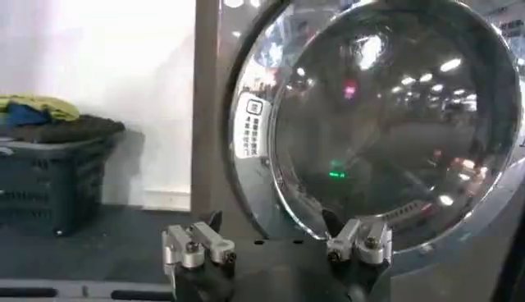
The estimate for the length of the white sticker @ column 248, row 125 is 0.102 metres.
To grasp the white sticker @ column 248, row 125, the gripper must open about 0.054 metres.
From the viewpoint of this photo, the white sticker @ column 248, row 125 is 0.437 metres away.
